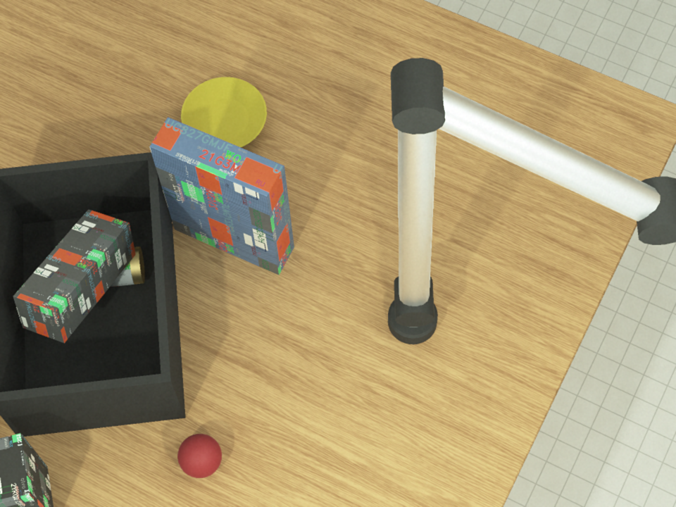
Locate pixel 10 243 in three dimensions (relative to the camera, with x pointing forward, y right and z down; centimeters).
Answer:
(210.8, -51.6, -1.5)

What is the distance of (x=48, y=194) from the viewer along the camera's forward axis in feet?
7.02

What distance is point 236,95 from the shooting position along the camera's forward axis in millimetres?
2312

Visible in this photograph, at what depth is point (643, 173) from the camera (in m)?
2.24

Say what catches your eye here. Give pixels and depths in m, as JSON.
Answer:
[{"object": "box", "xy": [74, 276], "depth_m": 2.000}]

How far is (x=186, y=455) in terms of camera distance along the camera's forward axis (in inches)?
78.31

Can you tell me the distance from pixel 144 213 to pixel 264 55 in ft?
1.20

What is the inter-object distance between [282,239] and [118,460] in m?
0.42

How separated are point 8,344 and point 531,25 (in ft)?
5.16

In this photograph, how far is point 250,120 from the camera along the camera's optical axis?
90.25 inches

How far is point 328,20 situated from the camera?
238.3cm

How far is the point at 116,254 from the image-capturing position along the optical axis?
6.792 feet

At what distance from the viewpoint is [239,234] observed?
2.10 meters

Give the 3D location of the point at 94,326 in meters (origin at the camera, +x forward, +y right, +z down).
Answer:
(2.142, -0.390, 0.117)

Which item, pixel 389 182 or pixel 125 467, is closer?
pixel 125 467

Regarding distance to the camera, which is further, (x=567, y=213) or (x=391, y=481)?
(x=567, y=213)

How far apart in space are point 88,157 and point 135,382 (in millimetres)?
512

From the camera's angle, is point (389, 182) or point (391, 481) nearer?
point (391, 481)
